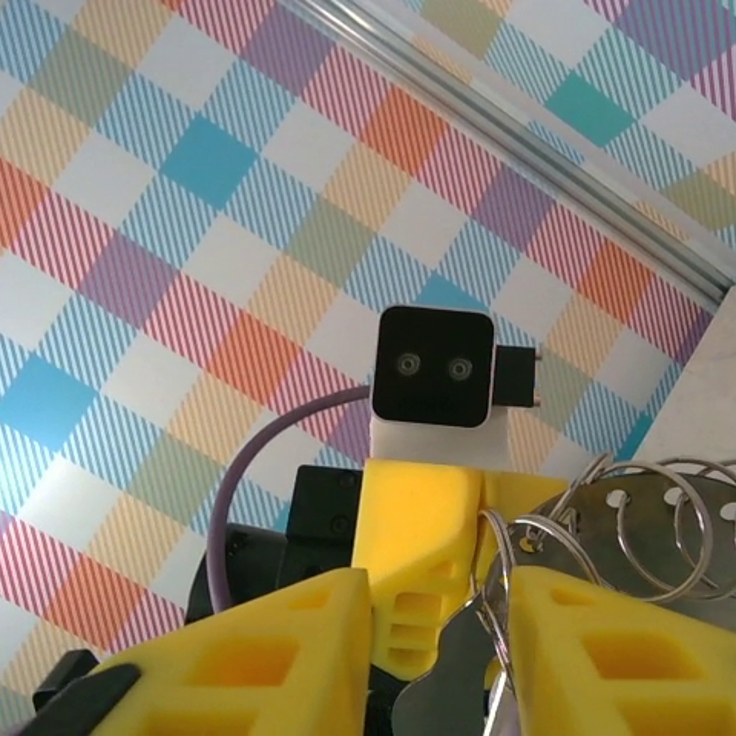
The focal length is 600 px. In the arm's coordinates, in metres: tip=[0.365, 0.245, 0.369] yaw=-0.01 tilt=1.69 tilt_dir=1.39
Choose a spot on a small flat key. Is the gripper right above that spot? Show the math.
Small flat key: pixel (466, 690)
Where the gripper would land: right of the image
Gap right in the image ≈ -0.032 m
Gap up in the image ≈ 0.032 m
Image right, in the arm's axes = (cos(yaw), sin(yaw)) = (cos(-0.01), sin(-0.01)) = (1.000, -0.010)
Image up, in the arm's axes = (-sin(yaw), cos(yaw)) = (0.010, 1.000)
Move = gap right · image right + gap up · image up = -0.032 · (1.000, -0.010) + 0.032 · (0.010, 1.000) = (-0.032, 0.032) m
Goal = tip + move = (0.365, 0.245) + (-0.032, 0.032) = (0.333, 0.277) m
Distance to move = √((-0.032)² + 0.032²) = 0.045 m
Lined up (within 0.02 m)? 0.045 ≥ 0.02, so no
